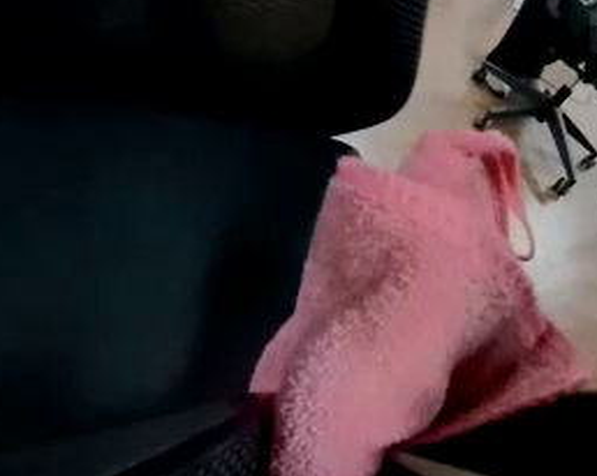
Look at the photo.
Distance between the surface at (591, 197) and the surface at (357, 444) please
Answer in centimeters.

151.4

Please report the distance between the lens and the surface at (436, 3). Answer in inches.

69.8

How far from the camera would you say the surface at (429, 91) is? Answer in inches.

47.5

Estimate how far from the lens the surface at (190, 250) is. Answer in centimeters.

14.8

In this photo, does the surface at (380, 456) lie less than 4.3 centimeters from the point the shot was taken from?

no

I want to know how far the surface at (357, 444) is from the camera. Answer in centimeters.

7.5

